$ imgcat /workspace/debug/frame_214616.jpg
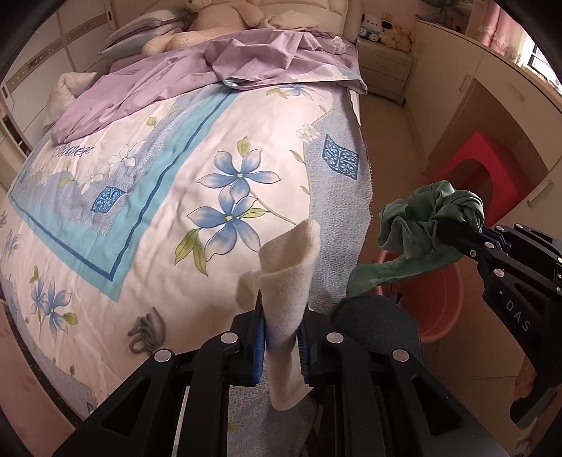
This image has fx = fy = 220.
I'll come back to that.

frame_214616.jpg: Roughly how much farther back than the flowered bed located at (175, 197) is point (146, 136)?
That's about 95 mm.
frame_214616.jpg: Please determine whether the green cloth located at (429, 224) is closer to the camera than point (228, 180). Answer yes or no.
yes
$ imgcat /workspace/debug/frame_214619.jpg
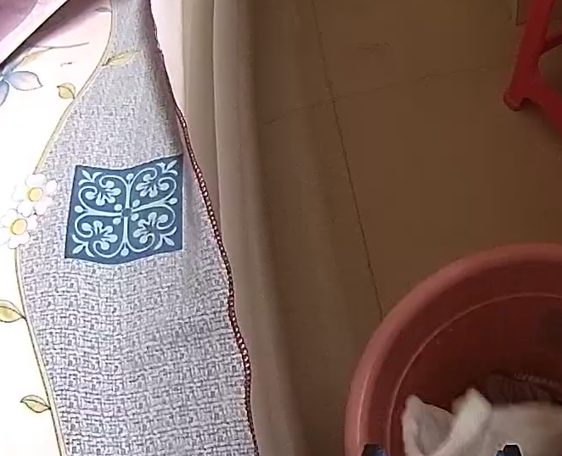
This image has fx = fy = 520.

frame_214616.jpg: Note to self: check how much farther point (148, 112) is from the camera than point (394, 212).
It's 318 mm farther away.
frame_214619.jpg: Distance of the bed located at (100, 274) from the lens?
375 mm, roughly.
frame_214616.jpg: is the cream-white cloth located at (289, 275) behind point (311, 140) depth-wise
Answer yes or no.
no
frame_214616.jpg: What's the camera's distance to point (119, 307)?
Estimated at 243 mm.
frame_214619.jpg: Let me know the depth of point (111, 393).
Somewhere near 328 mm.
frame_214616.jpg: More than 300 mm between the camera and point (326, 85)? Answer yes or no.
yes
